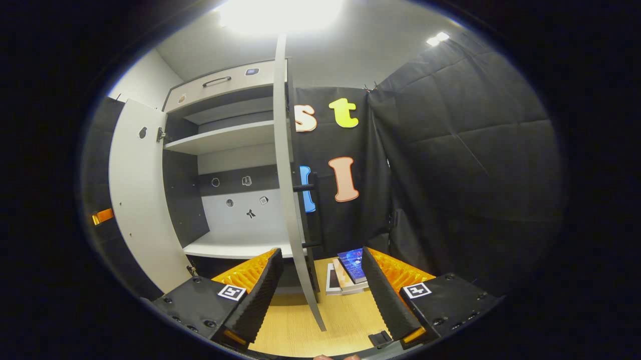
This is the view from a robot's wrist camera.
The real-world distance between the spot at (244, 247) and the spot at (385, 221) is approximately 907 millimeters.
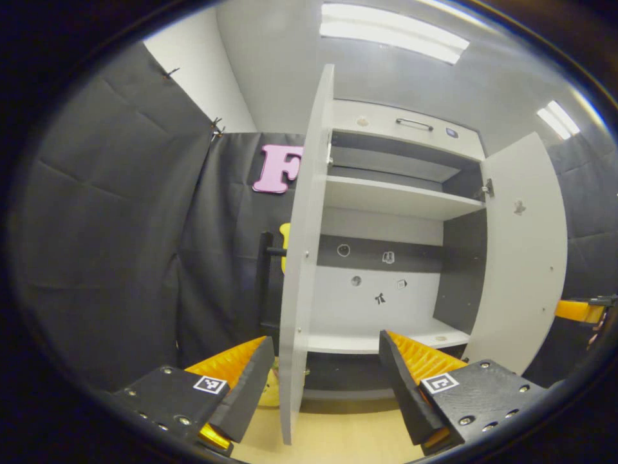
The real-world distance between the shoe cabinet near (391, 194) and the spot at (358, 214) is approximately 98 millimeters.
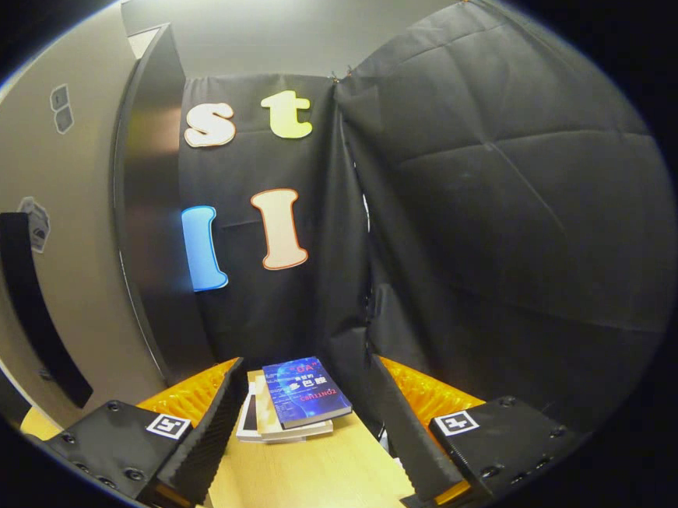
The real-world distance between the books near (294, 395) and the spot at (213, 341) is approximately 427 millimeters.
